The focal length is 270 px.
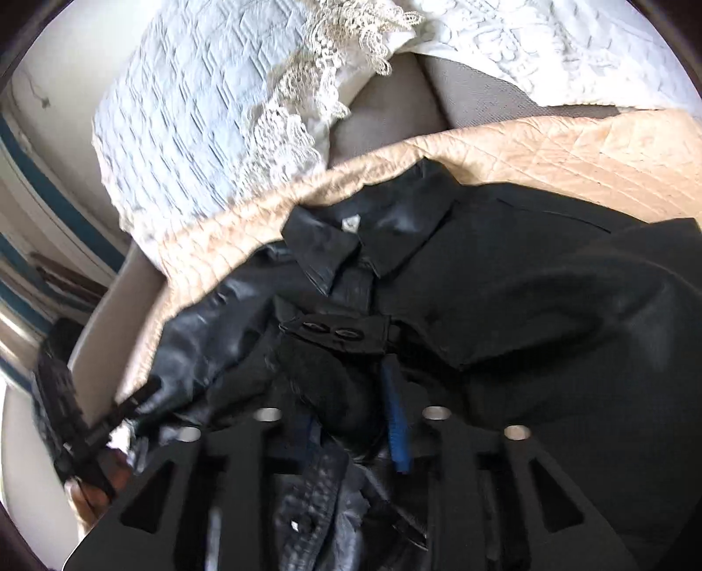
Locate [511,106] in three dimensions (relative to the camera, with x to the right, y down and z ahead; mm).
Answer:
(181, -209, 204)

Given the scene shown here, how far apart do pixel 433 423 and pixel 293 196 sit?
30.1 cm

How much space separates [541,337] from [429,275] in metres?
0.096

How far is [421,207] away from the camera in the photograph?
0.228 m

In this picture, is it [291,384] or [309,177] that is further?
[309,177]

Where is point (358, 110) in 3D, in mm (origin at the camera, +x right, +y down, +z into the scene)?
(11, -200, 247)

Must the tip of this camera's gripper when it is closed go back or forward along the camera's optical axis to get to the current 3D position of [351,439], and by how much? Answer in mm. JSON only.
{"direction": "back", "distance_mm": 31}

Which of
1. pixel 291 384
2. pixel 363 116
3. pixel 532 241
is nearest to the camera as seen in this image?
pixel 291 384

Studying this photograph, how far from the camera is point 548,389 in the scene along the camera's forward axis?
4.59 inches

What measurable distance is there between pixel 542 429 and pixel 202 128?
1.525ft

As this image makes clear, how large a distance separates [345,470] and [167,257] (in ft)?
1.722

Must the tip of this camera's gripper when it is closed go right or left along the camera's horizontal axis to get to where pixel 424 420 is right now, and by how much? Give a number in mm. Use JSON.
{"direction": "right", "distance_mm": 22}

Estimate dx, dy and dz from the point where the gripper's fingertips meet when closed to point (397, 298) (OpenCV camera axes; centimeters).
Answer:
(3.6, -3.3, 7.5)

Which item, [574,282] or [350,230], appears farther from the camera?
[350,230]

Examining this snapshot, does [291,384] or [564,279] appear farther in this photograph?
[564,279]

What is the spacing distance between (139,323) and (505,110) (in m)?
0.788

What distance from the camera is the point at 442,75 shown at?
217mm

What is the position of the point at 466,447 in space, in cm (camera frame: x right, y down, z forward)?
(3.3, 4.3, 6.2)

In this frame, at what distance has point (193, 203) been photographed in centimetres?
37.2

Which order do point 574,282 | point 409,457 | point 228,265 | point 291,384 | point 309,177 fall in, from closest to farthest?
point 409,457 → point 291,384 → point 574,282 → point 309,177 → point 228,265

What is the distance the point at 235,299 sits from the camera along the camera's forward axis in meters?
0.304

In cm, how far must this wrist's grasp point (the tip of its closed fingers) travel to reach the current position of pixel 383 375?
2.8

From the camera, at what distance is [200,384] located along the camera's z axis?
0.821 ft

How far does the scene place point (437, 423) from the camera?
72mm

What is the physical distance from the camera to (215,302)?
1.048 ft

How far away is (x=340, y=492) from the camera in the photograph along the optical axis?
137mm

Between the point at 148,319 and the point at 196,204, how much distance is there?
1.111ft
